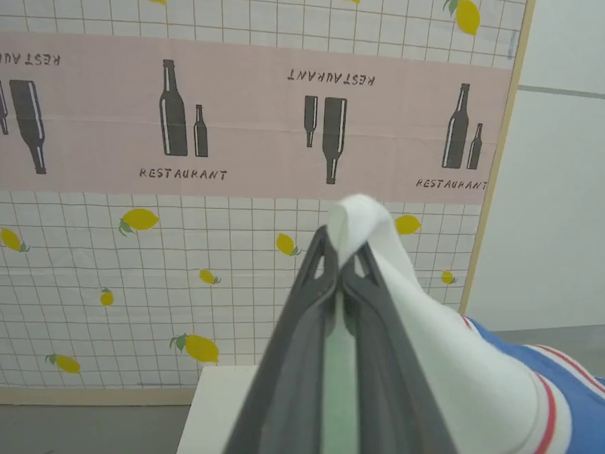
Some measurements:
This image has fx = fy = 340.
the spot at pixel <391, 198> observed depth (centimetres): 74
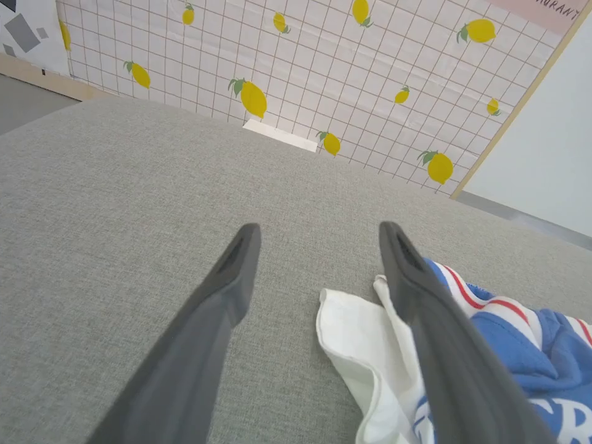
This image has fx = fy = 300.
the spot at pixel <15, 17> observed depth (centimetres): 82
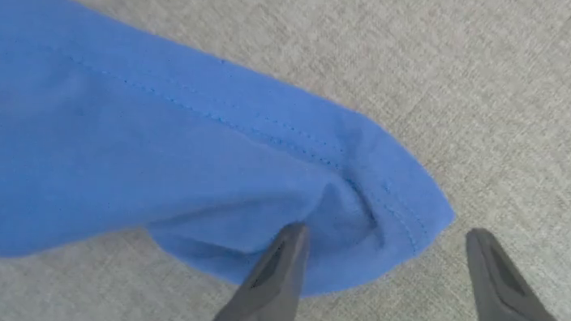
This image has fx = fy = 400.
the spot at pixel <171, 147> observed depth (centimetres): 11
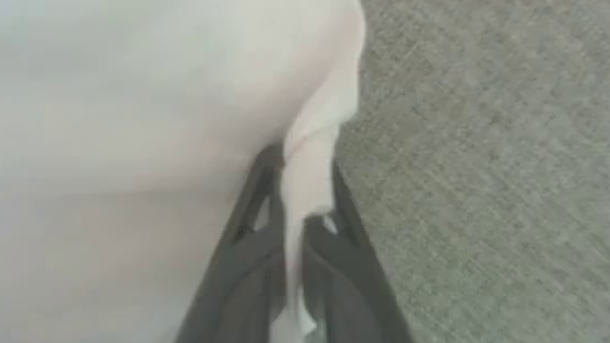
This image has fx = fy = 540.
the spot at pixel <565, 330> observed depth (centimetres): 11
